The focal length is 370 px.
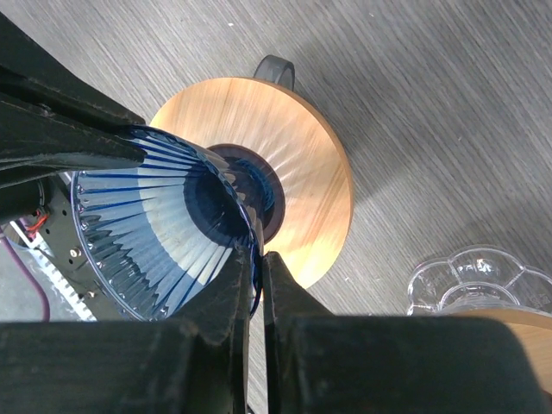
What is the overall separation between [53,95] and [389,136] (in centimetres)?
19.8

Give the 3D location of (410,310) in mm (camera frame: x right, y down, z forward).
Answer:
(99, 76, 277)

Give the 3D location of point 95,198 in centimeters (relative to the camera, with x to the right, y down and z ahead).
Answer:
(-7.7, -0.3, 15.6)

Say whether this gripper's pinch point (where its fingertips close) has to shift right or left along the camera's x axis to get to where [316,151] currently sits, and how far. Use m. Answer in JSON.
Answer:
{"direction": "right", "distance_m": 0.026}

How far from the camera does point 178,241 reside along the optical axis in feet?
0.589

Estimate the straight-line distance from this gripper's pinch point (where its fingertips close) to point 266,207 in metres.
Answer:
0.037

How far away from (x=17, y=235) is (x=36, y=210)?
7.2 cm

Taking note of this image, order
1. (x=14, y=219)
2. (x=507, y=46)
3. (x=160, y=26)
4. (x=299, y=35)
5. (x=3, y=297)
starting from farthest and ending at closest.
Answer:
(x=3, y=297)
(x=14, y=219)
(x=160, y=26)
(x=299, y=35)
(x=507, y=46)

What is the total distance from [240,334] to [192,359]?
3.2 cm

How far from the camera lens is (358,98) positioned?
245mm

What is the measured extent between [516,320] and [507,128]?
116 mm

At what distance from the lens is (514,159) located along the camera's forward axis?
8.89 inches

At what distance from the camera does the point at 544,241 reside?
23.5cm

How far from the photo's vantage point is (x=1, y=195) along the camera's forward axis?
0.326 metres

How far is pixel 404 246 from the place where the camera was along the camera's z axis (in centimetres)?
26.7

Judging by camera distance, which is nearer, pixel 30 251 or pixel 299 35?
pixel 299 35

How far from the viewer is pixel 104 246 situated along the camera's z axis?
0.164 m

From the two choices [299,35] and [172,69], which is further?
[172,69]

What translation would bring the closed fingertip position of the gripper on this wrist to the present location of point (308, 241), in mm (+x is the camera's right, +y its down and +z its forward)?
(23, -3, 36)

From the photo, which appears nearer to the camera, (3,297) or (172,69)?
(172,69)

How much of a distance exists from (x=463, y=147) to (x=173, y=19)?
0.718 ft

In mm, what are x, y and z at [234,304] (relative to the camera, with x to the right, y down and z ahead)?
(-10, 23, 88)

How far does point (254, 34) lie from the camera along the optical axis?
0.835 ft

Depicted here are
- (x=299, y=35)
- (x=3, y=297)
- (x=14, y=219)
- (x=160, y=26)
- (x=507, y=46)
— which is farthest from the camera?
(x=3, y=297)

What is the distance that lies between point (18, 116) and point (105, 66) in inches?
9.73

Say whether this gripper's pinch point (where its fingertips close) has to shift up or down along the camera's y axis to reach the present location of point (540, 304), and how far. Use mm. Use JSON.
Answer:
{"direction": "down", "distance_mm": 43}

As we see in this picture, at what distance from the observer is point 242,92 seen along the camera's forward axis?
0.560 feet
